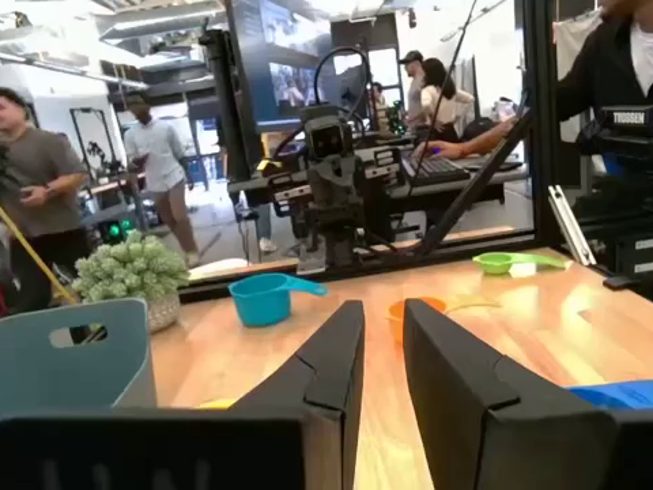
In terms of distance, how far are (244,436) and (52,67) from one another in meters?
5.495

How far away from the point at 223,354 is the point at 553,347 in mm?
389

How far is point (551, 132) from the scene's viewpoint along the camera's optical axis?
718mm

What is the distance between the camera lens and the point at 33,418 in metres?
0.036

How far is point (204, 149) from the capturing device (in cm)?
459.1

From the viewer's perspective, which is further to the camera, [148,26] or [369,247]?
[148,26]

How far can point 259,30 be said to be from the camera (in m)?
1.056

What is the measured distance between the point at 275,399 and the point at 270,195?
22.42 inches

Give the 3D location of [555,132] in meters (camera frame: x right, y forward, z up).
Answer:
(0.384, 0.719, 0.188)

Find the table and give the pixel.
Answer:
[342, 293]

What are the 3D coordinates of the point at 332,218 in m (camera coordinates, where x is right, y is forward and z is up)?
(0.011, 0.746, 0.045)

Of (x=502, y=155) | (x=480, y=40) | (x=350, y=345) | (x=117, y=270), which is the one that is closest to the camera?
(x=350, y=345)

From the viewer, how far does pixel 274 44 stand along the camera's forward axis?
3.665 feet

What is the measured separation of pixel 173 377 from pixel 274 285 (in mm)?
201

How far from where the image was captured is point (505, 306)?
55.8 centimetres

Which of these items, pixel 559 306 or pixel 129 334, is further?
pixel 559 306

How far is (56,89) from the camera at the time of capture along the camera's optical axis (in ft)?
14.855

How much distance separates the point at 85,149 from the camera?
4.695 m
